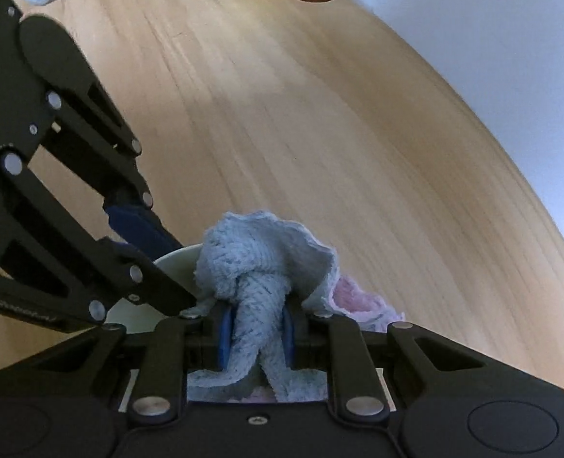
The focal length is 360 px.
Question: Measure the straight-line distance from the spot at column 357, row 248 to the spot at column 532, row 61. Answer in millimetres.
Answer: 254

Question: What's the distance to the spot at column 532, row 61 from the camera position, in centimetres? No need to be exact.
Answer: 26

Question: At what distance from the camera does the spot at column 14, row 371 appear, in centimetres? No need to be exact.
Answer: 5

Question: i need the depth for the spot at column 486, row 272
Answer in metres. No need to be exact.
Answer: 0.26

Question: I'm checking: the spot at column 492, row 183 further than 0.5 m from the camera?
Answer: Nope

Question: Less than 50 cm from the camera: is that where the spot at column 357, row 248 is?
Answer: Yep

